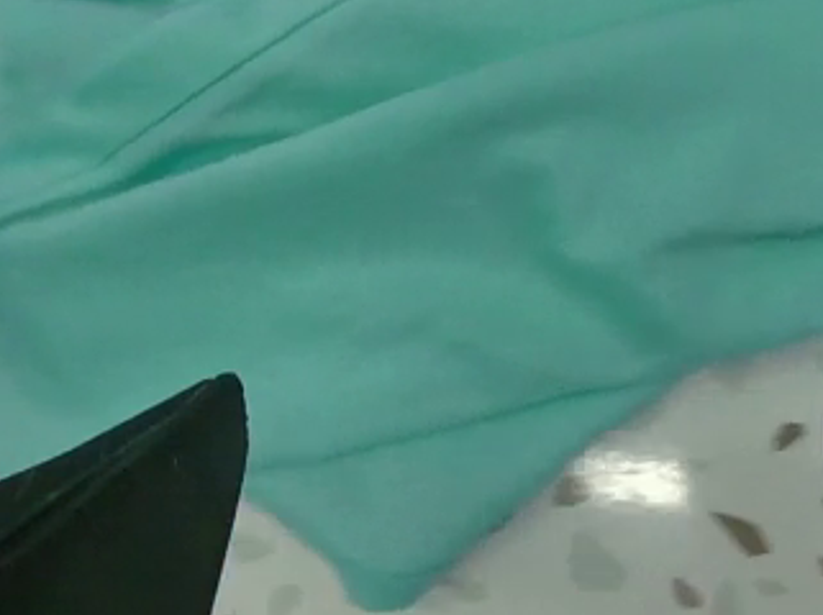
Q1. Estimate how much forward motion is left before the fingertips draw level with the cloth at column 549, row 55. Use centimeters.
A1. approx. 13.2cm

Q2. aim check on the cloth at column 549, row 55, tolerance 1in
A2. no

